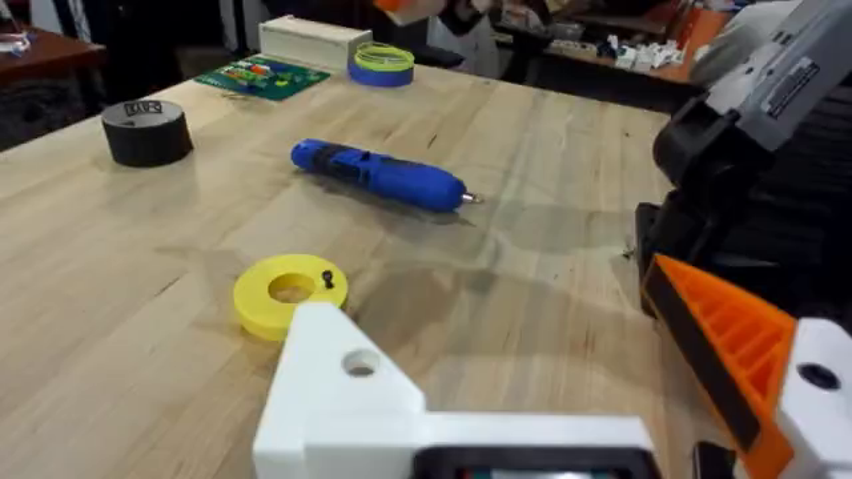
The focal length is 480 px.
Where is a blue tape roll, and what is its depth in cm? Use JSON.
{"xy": [381, 79], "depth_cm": 85.1}
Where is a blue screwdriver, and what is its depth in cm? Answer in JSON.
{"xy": [380, 174], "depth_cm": 52.5}
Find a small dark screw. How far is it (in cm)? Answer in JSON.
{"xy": [328, 278], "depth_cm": 39.6}
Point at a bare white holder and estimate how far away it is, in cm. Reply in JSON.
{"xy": [349, 387], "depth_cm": 11.5}
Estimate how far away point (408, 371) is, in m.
0.35
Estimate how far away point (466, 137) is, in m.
0.71
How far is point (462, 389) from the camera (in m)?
0.35
